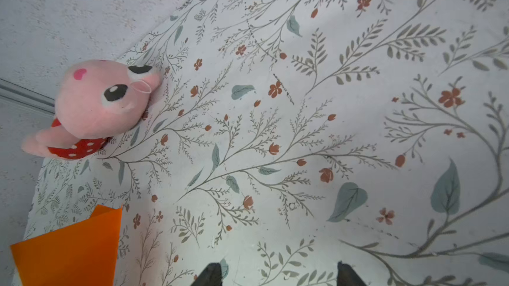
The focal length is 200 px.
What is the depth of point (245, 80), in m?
0.227
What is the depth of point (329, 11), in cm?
19.7
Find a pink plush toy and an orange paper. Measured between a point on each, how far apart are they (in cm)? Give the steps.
Pink plush toy: at (101, 102), depth ~ 24.4 cm
Orange paper: at (66, 261), depth ~ 17.3 cm
Gap in the image plane ~ 15.5 cm
Depth gap = 24.4 - 17.3 = 7.1 cm
Total distance = sqrt(gap in the image plane**2 + depth gap**2) = sqrt(15.5**2 + 7.1**2) = 17.0 cm
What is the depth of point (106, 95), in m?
0.241
